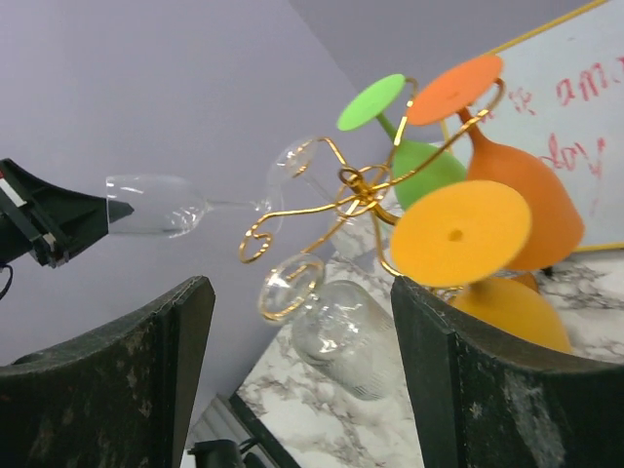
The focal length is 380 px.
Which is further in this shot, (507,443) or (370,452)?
(370,452)

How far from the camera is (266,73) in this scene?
0.795m

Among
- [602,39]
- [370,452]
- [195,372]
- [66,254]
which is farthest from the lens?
[370,452]

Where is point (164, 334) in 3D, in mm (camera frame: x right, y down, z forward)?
(-41, 26, 102)

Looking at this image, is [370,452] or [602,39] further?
[370,452]

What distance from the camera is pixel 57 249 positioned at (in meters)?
0.348

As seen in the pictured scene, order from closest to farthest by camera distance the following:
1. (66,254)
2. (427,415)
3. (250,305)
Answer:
(427,415)
(66,254)
(250,305)

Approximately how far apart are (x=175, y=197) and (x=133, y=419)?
1.083 feet

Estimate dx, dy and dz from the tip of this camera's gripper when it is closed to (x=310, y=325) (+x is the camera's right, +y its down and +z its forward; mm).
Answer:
(3, 42, 117)

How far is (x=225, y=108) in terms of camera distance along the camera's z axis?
753 millimetres

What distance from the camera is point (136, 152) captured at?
2.200 feet

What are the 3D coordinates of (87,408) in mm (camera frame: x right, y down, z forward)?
(-41, 31, 69)

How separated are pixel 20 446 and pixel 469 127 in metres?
0.276

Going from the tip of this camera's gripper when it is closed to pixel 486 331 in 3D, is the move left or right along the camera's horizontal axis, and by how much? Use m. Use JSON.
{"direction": "right", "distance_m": 0.045}

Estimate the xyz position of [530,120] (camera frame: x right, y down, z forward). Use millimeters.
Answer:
(275, -148, 482)

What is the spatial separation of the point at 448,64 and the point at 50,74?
68.3 cm

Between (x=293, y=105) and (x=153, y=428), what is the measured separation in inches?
32.08

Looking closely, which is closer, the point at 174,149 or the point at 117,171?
the point at 117,171

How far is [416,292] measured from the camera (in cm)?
12.0

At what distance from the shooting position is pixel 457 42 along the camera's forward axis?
0.670 meters

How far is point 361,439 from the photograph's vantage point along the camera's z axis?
1.744 feet

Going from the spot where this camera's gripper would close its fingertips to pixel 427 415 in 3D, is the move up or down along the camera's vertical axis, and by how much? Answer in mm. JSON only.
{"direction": "down", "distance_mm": 29}

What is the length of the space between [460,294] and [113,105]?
642 mm

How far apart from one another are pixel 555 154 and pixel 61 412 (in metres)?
0.550

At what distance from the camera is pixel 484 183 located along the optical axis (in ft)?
0.711

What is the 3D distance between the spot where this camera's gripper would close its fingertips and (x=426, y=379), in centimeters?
6.2

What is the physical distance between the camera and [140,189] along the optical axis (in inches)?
14.99
